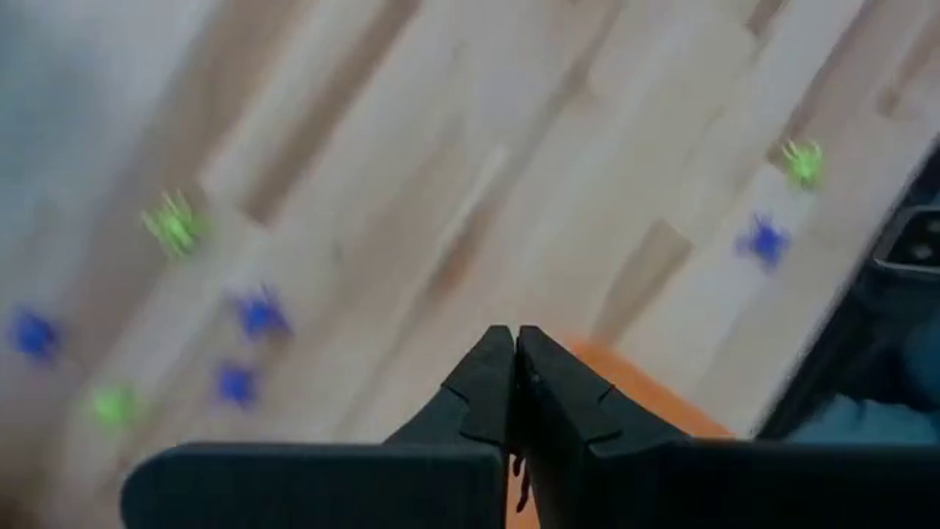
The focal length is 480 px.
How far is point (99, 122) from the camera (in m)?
0.244
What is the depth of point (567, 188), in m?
0.279
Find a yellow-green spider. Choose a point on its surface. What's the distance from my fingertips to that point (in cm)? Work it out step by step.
Where the fingertips would meet: at (517, 351), depth ~ 11.0 cm
Yellow-green spider: at (174, 225), depth ~ 25.2 cm
Ahead = object depth - fingertip depth = 25.2 - 11.0 = 14.2 cm
Right of the fingertips ~ -17.0 cm
Down from the fingertips ~ -4.2 cm
Straight-line distance = sqrt(ahead**2 + right**2 + down**2) = sqrt(14.2**2 + (-17.0)**2 + (-4.2)**2) = 22.5 cm
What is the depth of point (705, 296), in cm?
29.4
